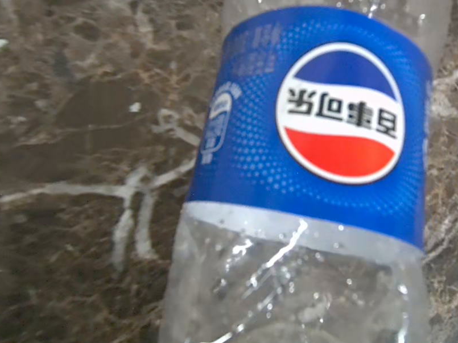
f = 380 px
For the bottle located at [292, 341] versus the shiny blue label in the camera frame, the vertical direction is down.
For it to be horizontally centred in the picture, the shiny blue label would have to travel to the left.
